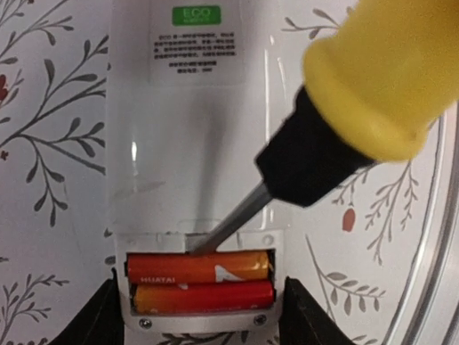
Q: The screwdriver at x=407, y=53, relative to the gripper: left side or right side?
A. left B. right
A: B.
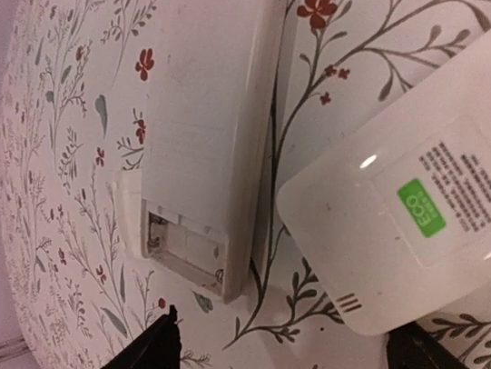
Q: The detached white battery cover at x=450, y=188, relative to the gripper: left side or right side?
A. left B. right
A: B.
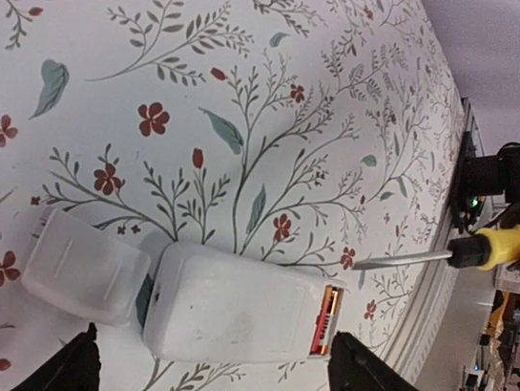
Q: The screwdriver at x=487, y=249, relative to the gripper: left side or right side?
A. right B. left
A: A.
